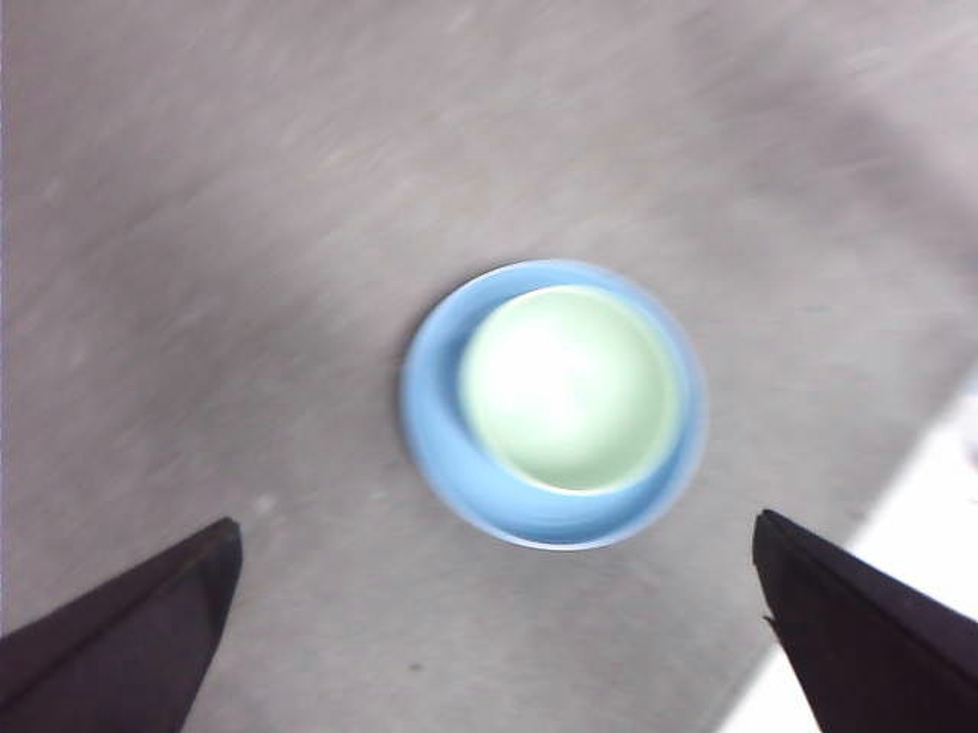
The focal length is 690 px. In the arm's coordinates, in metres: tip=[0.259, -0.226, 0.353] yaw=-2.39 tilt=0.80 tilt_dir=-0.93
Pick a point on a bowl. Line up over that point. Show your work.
Bowl: at (569, 390)
Where the gripper would land: (443, 648)
Gap right in the picture ≈ 0.083 m
Gap up in the picture ≈ 0.168 m
Picture right, in the arm's axes = (cos(yaw), sin(yaw)) = (cos(-2.39), sin(-2.39)) = (-0.731, -0.683)
Picture up, in the arm's axes = (-sin(yaw), cos(yaw)) = (0.683, -0.731)
Move = gap right × picture right + gap up × picture up = 0.083 × (-0.731, -0.683) + 0.168 × (0.683, -0.731) = (0.054, -0.179) m
Goal = tip + move = (0.259, -0.226) + (0.054, -0.179) = (0.313, -0.405) m
Length of the move = √(0.054² + (-0.179)²) = 0.187 m
Lined up before the move (within 0.02 m)? 0.187 ≥ 0.02, so no
